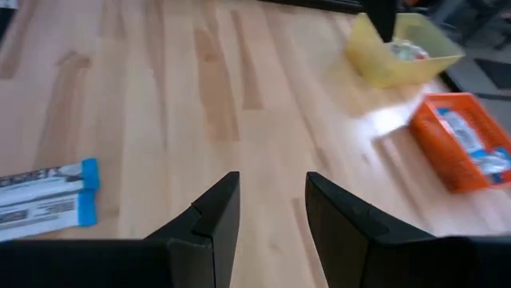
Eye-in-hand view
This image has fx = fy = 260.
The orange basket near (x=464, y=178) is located 13.8 inches from the end effector's fingertips.
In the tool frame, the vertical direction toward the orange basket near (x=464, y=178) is down.
